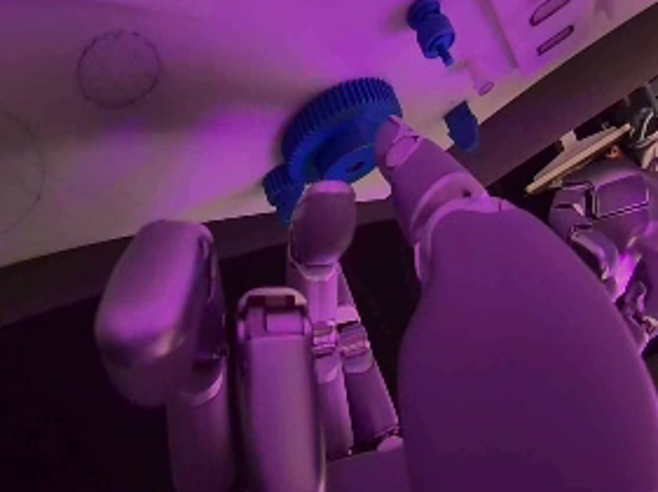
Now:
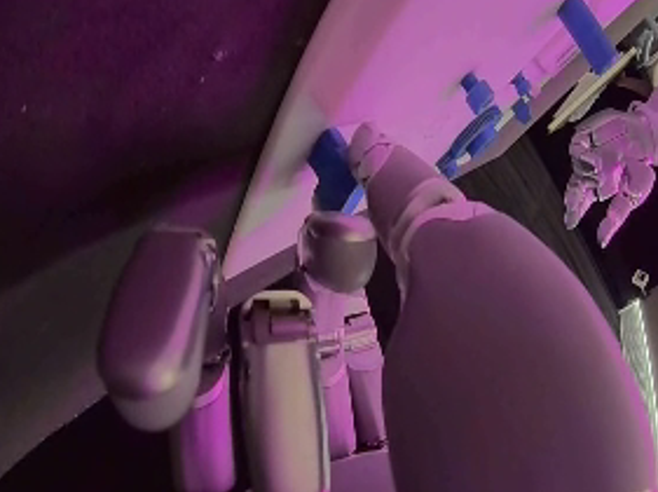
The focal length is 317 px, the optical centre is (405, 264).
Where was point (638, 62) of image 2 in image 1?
[630, 140]
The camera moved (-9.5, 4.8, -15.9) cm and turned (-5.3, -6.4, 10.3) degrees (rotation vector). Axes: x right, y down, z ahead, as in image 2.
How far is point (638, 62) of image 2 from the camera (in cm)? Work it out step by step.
Match in image 1: (630, 140)
Lens distortion: too large to triangulate
Estimated depth ≈ 119.1 cm
